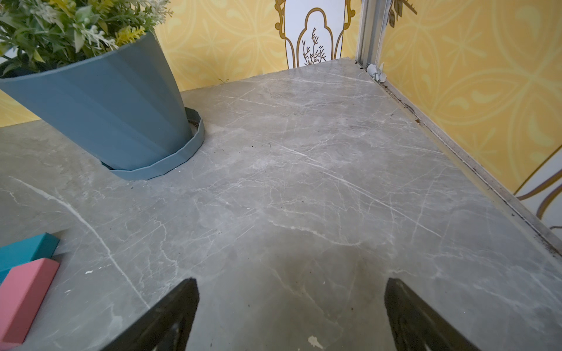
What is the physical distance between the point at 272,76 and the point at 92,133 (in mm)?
306

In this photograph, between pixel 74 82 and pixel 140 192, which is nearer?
pixel 74 82

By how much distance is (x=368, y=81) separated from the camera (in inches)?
13.91

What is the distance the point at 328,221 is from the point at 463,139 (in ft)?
0.845

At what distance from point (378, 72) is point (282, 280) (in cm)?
45.0

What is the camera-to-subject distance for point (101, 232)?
0.682ft

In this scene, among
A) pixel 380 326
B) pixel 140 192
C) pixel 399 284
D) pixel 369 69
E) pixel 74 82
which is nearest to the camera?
pixel 399 284

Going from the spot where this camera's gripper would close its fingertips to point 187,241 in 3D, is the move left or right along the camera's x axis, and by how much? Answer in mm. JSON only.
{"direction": "left", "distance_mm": 96}

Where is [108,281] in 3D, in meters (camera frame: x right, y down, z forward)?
(-0.157, 0.086, 0.174)

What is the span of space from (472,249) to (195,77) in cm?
50.4

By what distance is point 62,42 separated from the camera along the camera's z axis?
0.153 metres

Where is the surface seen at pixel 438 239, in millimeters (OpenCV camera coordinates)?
(128, 50, 168)

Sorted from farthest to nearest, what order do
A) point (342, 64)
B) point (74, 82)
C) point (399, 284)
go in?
1. point (342, 64)
2. point (74, 82)
3. point (399, 284)

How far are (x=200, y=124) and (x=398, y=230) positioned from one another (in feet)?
0.888

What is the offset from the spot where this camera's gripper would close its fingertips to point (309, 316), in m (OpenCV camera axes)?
(0.015, 0.043, 0.047)

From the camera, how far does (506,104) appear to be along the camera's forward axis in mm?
230

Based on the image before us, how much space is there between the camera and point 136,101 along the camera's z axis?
195 mm

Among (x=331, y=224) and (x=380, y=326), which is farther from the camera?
(x=331, y=224)

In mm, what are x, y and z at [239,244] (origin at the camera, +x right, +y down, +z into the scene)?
(-43, 58, 182)

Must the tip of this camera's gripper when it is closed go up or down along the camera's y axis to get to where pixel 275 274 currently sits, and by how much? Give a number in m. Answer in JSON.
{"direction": "down", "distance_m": 0.024}

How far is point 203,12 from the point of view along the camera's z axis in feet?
1.197

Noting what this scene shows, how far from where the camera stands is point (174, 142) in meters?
0.246

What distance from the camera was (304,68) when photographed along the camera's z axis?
0.413m

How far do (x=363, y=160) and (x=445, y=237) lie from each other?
102mm

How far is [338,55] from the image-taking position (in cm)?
47.1

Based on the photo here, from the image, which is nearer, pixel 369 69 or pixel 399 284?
pixel 399 284

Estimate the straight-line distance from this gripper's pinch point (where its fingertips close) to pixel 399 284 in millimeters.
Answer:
49
